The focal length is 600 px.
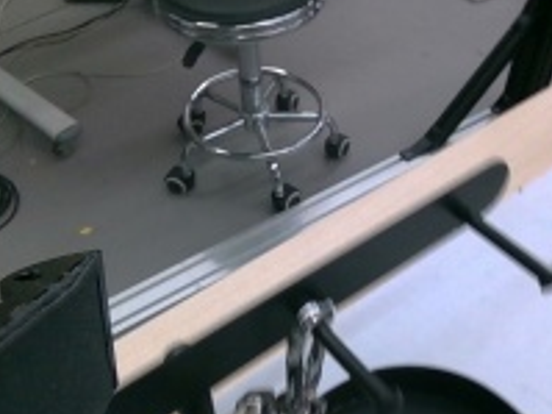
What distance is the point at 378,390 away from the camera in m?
0.16

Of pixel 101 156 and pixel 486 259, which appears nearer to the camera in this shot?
pixel 486 259

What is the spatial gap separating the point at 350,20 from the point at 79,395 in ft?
6.40

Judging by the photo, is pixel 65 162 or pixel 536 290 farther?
pixel 65 162

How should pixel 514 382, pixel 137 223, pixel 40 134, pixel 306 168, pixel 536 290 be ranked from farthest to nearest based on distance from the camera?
pixel 40 134, pixel 306 168, pixel 137 223, pixel 536 290, pixel 514 382

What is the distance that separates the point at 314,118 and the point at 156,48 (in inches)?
25.56

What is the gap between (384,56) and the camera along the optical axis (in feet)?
5.79

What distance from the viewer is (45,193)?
141.9 centimetres

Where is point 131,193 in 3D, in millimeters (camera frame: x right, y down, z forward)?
(-322, -29, 1407)

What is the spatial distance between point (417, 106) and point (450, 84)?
5.69 inches

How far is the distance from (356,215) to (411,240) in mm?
284

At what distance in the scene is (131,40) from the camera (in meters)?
1.87

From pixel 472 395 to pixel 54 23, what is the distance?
1917 millimetres

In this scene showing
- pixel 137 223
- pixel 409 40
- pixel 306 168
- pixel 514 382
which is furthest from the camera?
pixel 409 40

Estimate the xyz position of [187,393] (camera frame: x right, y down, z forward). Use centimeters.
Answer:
(-2.4, 5.1, 16.6)

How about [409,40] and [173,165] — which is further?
[409,40]

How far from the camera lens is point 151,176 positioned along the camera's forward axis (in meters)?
1.44

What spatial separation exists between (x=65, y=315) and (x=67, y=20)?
2050mm

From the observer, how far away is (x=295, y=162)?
1.47m

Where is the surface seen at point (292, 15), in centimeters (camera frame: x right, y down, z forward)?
(3.2, -33.3, 107.6)

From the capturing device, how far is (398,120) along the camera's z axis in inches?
61.57

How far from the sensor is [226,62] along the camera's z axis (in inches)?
69.76

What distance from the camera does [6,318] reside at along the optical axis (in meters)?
0.07
